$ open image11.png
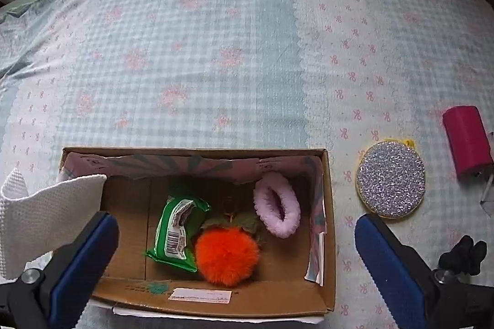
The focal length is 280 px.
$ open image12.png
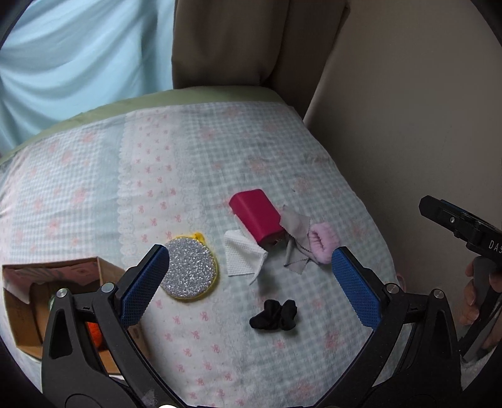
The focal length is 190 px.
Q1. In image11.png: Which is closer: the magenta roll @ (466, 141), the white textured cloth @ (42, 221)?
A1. the white textured cloth

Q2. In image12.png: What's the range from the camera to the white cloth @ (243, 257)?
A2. roughly 32.2 cm

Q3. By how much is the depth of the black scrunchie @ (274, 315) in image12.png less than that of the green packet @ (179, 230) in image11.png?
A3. 6.6 cm

